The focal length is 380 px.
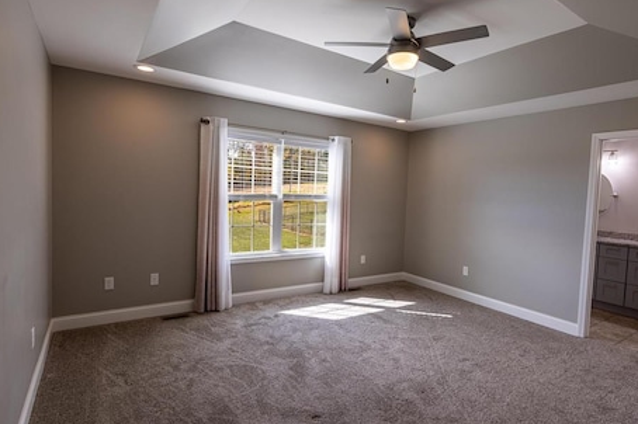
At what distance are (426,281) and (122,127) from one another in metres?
4.24

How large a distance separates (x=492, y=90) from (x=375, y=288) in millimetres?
2870

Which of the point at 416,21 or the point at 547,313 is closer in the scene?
the point at 416,21

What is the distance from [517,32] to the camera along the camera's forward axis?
119 inches

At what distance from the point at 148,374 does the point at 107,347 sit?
627 mm

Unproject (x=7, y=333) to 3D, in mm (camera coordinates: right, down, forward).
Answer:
(-1382, 540, 1661)

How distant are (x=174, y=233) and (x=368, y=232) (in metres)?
2.64

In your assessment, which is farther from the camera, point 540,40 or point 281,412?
point 540,40

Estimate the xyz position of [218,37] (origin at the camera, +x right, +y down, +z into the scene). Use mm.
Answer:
(-837, -1455, 3122)

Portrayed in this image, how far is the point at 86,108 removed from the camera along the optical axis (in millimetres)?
3343

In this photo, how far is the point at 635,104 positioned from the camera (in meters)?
3.42

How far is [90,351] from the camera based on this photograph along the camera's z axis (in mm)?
2973

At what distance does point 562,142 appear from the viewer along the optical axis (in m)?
3.92

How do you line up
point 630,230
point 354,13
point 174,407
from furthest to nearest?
point 630,230 → point 354,13 → point 174,407

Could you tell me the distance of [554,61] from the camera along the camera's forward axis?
10.5ft

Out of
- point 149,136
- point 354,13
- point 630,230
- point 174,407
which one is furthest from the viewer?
point 630,230

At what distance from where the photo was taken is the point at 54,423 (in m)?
2.11

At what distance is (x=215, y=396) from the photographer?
8.07ft

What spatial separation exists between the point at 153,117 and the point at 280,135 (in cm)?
138

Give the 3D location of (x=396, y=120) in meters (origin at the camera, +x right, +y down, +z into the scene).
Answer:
(1.00, -1.19, 4.85)

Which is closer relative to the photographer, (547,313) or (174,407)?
(174,407)

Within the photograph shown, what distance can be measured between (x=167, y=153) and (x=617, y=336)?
193 inches

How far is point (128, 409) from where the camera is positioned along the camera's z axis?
228 centimetres
